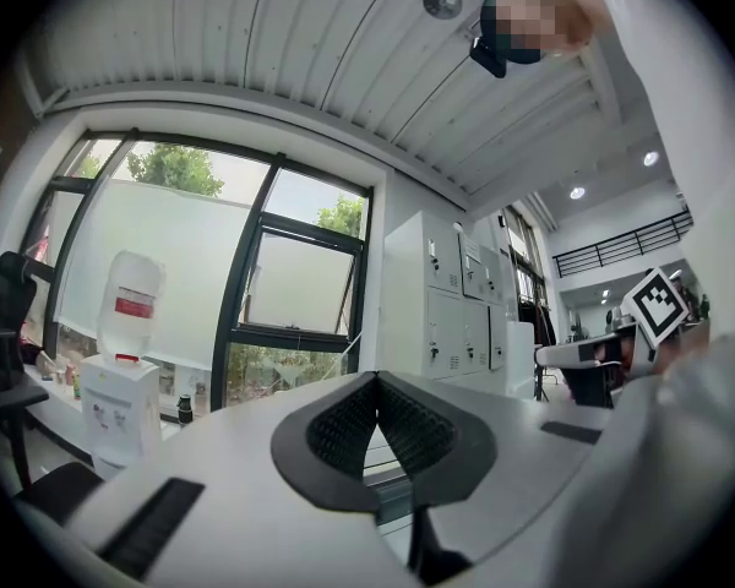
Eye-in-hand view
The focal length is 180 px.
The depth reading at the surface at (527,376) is one hundred twenty-three centimetres.
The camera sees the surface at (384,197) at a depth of one hundred fifty centimetres.
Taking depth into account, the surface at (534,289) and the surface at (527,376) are four hundred thirteen centimetres apart.
